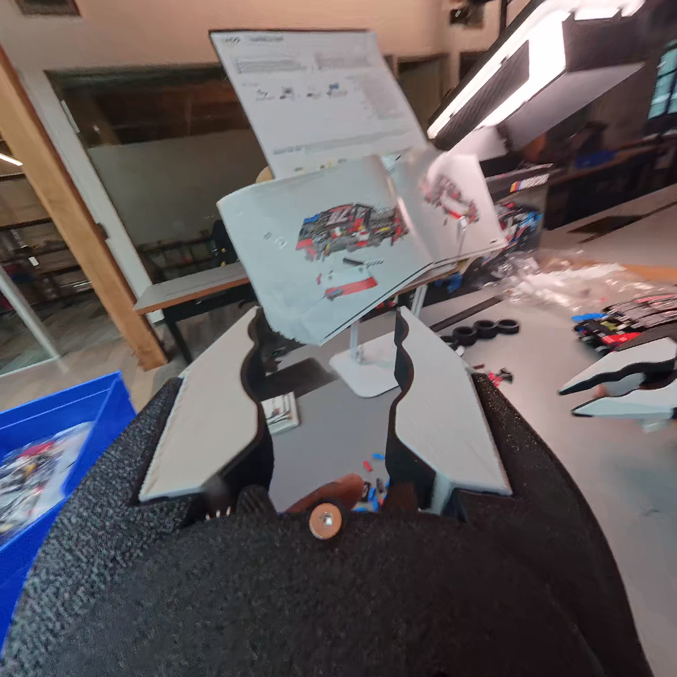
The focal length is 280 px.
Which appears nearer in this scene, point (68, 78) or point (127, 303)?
point (127, 303)

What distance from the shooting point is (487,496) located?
0.197 feet

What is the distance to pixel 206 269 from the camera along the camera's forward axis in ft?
12.133

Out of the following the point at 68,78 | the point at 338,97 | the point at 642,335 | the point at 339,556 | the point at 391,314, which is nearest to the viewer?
the point at 339,556

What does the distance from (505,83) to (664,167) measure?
500.9cm

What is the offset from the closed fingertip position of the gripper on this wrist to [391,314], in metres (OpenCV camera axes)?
(0.139, -0.049, 0.588)

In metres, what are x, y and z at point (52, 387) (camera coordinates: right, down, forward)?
(-2.488, 0.427, 2.467)

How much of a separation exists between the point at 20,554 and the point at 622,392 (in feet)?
1.934

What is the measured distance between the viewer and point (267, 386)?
1.846 feet

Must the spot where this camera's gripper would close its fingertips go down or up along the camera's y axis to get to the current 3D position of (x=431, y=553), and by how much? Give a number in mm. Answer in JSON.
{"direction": "down", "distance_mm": 50}

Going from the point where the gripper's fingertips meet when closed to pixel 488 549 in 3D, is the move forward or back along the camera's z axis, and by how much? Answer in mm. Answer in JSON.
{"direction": "back", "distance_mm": 104}

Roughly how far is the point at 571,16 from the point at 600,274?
0.458 meters

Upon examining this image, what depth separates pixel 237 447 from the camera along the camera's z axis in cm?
6.9

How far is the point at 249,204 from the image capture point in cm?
39.0

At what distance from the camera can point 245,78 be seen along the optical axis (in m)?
0.416

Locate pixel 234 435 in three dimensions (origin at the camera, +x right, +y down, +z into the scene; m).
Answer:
(-0.026, 0.024, 0.072)

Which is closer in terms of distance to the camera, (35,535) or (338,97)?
(35,535)

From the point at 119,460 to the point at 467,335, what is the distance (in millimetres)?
556

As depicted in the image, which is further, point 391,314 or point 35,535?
point 391,314

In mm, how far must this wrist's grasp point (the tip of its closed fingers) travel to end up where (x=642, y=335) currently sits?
334

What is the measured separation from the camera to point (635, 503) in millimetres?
264

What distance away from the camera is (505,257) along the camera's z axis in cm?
73.3

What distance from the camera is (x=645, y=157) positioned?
10.257 ft

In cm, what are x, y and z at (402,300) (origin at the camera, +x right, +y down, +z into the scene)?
(16.6, -9.7, 73.1)

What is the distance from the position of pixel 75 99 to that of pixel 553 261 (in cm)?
411.8

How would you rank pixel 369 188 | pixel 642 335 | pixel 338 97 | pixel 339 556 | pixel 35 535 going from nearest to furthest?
pixel 339 556
pixel 35 535
pixel 642 335
pixel 369 188
pixel 338 97

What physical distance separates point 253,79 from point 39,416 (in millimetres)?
638
